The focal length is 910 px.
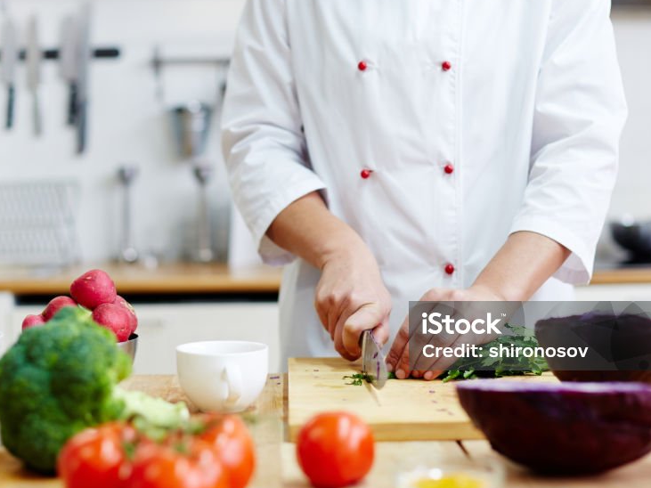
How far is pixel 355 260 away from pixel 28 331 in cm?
56

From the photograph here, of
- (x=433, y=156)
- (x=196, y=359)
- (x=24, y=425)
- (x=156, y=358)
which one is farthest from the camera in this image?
(x=156, y=358)

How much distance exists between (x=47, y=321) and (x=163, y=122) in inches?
82.8

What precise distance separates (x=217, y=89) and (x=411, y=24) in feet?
5.21

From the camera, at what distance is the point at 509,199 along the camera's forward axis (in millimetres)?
1437

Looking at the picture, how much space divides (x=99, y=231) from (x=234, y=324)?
0.79 m

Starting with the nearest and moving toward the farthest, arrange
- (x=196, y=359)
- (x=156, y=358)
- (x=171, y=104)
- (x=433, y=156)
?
(x=196, y=359) < (x=433, y=156) < (x=156, y=358) < (x=171, y=104)

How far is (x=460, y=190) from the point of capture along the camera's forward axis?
1424 mm

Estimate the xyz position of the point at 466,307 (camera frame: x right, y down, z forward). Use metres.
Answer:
(0.18, 0.08, 1.15)

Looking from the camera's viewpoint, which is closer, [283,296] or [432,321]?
[432,321]

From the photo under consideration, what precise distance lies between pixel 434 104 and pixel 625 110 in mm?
294

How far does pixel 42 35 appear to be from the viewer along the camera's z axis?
9.55 feet

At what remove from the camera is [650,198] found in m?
2.98

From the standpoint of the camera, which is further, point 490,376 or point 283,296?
point 283,296

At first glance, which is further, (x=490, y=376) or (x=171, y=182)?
(x=171, y=182)

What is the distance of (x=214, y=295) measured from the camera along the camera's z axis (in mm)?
2412

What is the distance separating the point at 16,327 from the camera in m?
2.36

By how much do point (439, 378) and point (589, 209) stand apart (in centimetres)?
38

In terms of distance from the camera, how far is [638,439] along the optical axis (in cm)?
76

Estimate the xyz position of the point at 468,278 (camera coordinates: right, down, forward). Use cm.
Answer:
(23, 5, 144)

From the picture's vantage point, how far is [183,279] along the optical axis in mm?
2386

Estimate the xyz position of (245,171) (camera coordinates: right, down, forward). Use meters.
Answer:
(-0.13, -0.11, 1.43)

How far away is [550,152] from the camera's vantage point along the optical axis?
1362 millimetres
